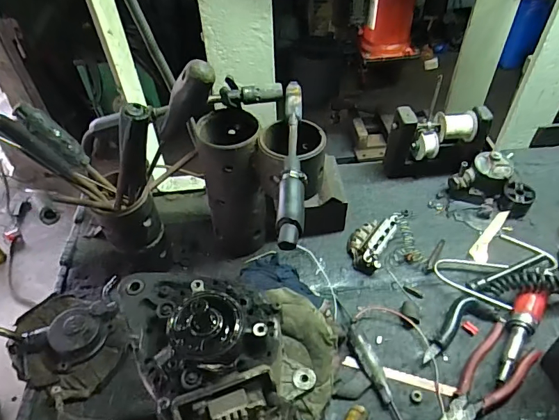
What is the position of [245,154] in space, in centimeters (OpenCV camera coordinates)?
(-4.6, -7.4, 56.8)

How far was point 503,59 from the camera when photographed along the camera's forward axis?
48.41 inches

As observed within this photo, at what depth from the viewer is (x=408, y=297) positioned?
65.1cm

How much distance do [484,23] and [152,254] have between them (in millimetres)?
1051

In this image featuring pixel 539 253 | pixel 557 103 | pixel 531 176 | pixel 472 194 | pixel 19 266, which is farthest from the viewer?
pixel 19 266

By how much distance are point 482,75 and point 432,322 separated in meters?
0.906

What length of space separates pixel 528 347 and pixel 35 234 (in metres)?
2.066

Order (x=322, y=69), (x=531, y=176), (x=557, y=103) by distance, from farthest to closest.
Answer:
(x=322, y=69)
(x=557, y=103)
(x=531, y=176)

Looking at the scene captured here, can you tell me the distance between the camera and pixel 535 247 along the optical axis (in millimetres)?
693

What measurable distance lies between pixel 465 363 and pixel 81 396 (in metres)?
0.526

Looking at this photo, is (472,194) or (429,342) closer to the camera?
(429,342)

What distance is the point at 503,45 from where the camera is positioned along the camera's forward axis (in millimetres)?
1168

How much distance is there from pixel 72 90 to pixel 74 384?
1986 millimetres

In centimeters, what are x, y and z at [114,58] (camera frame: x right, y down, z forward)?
(-22.9, -21.1, 58.8)

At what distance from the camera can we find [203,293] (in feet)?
1.236

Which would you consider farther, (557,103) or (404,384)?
(557,103)

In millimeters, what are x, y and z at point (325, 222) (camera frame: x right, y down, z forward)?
(81, 23, 743)

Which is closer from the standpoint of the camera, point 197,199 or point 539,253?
point 539,253

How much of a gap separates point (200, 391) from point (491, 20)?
1206 millimetres

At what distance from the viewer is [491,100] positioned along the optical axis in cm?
130.1

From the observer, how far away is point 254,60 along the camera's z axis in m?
0.822

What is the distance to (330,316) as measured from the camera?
24.36 inches

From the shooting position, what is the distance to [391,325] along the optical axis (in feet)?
2.065
